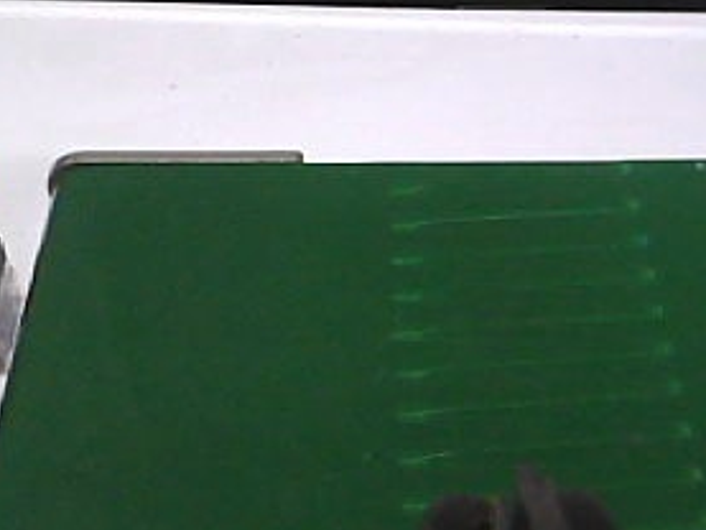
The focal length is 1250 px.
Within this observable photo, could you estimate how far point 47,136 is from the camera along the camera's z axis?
0.53 meters

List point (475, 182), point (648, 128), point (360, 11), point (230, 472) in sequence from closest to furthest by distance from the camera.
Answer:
point (230, 472), point (475, 182), point (648, 128), point (360, 11)

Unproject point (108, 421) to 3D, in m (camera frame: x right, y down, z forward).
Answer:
(-0.064, 0.042, 0.343)

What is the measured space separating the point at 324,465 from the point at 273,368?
0.04m

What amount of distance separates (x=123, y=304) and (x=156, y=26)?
236mm

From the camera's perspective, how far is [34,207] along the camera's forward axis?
1.635 feet

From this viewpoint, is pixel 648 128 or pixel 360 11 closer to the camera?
pixel 648 128

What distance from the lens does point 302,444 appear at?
1.099ft

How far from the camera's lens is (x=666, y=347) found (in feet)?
1.16

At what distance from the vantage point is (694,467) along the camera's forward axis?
32.3 cm

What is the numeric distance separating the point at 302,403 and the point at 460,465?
4.7 cm

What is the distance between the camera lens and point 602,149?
515 millimetres

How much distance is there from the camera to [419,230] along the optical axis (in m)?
0.39

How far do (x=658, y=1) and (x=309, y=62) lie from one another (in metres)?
0.17

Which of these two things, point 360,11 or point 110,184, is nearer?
point 110,184

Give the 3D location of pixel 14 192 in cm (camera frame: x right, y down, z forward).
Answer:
(-12.9, -2.8, 50.4)

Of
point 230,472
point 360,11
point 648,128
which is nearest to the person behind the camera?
point 230,472

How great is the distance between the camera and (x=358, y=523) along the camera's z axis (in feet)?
1.04

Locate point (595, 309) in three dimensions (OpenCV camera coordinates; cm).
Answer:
(7.1, 1.3, 36.4)

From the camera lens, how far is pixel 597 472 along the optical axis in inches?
12.77

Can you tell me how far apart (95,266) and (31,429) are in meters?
0.06

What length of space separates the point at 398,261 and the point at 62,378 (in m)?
0.10

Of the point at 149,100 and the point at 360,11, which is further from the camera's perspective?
the point at 360,11
